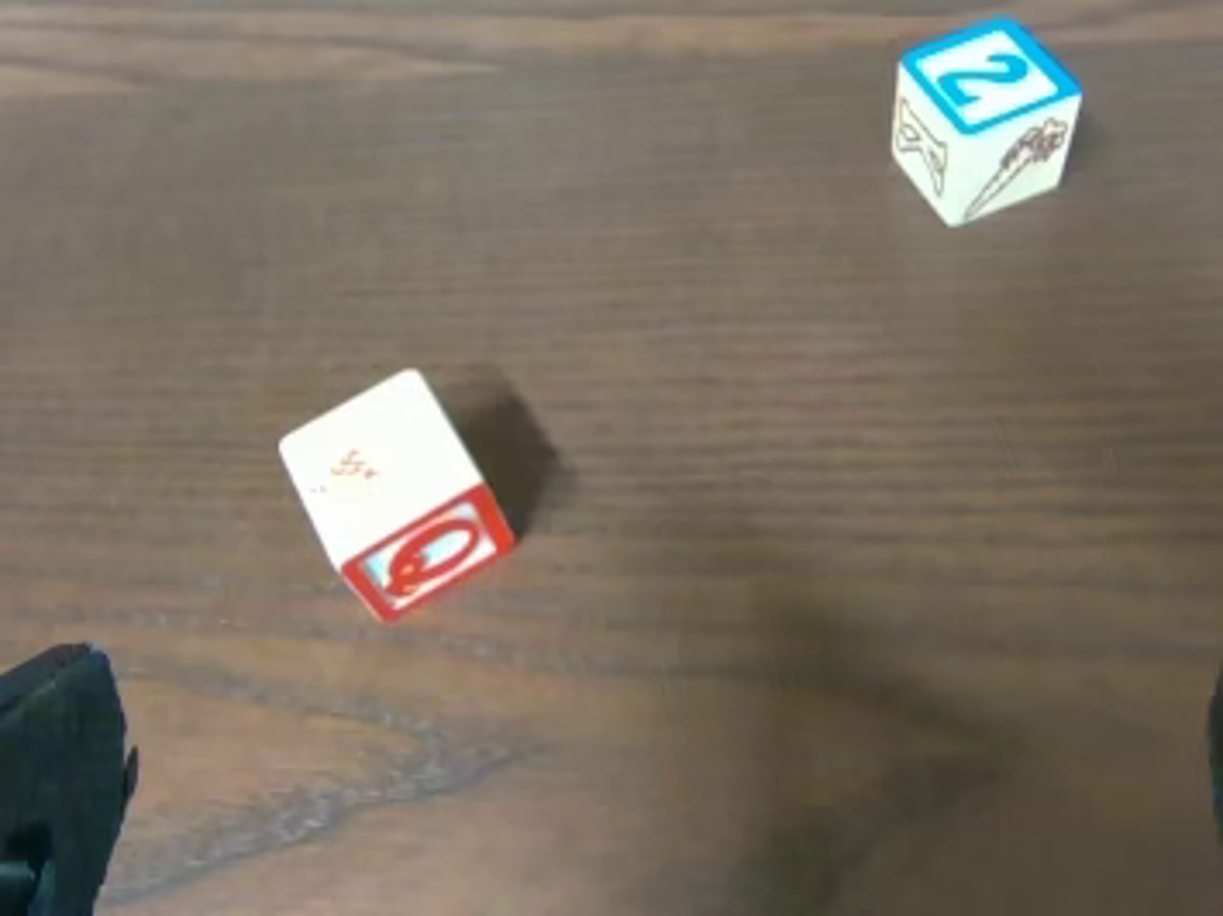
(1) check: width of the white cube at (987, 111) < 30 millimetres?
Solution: No
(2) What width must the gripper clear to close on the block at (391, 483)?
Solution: Approximately 3.0 centimetres
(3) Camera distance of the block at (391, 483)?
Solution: Approximately 20.6 centimetres
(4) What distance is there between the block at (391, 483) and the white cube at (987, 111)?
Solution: Approximately 14.4 centimetres
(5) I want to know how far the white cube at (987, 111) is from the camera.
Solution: Approximately 23.7 centimetres
